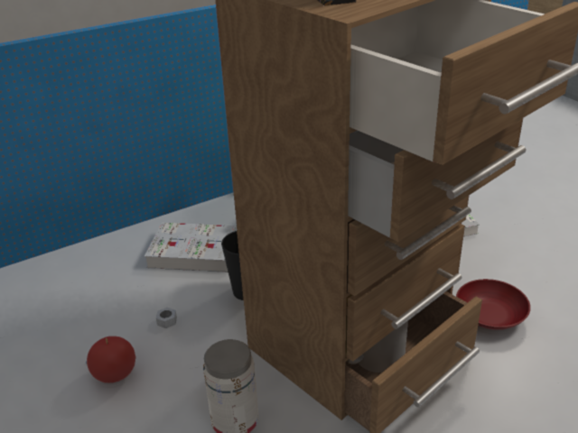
Does the gap between the lens and the bowl @ column 497, row 303 exceed 190 cm?
=> no
Q: distance between the jar @ column 231, row 387 and the bowl @ column 497, row 303? A rough figure will do.
=> about 53 cm
Between the book @ column 189, row 247 and the jar @ column 231, row 387, which is nearer the lens?
=> the jar
Estimate, in the real 3D scene, the distance from the book @ column 189, row 247 to point column 106, row 358. A rough figure will do.
=> about 34 cm
Between point column 27, row 360 and the nut @ column 168, row 315, how far is it? A rough figure will do.
=> about 24 cm
